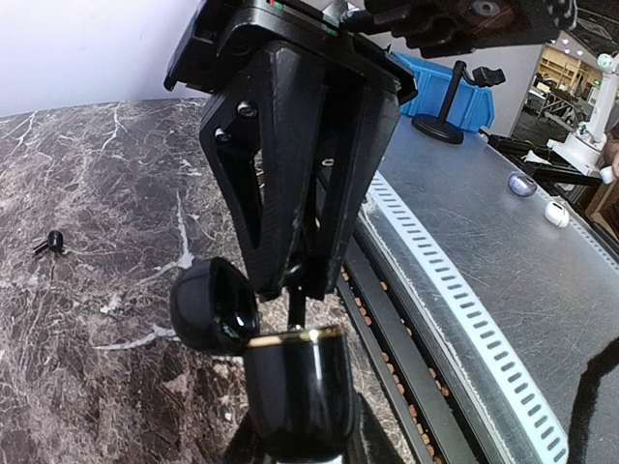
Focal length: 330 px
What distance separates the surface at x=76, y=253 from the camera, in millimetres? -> Somewhere near 234 mm.
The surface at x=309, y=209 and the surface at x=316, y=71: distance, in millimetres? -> Approximately 48 mm.
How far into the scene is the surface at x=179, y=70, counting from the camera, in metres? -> About 0.115 m from the camera.
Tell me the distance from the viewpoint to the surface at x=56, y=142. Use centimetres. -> About 36.8 cm from the camera.
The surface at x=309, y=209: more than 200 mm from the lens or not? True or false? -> false
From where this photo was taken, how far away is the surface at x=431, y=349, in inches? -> Somewhere near 8.8 in.
